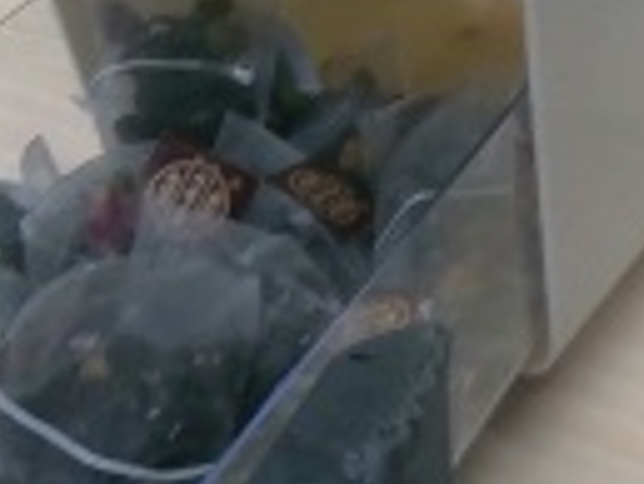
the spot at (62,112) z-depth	26 centimeters
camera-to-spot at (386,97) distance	24 centimeters
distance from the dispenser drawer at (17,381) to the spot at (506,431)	11 centimeters
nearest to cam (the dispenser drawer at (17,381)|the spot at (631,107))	The dispenser drawer at (17,381)
